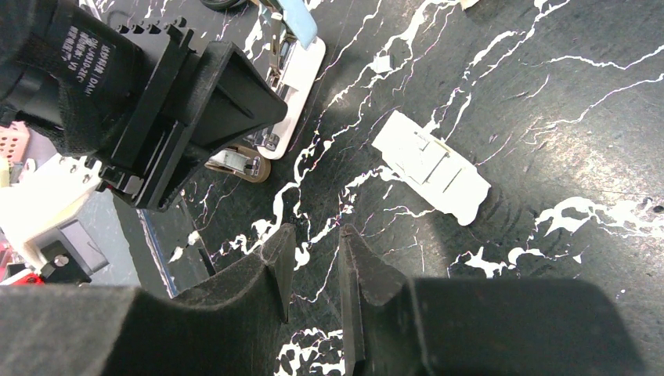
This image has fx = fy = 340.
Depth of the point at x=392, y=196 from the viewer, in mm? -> Roughly 233mm.
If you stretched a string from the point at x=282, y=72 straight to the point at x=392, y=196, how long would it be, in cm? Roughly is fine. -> Roughly 13cm.
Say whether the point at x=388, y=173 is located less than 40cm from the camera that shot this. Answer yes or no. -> Yes.
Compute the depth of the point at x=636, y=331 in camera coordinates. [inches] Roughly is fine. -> Roughly 6in.
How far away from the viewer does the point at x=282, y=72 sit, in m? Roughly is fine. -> Roughly 0.27m.
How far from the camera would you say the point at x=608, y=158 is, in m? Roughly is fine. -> Roughly 0.17m.
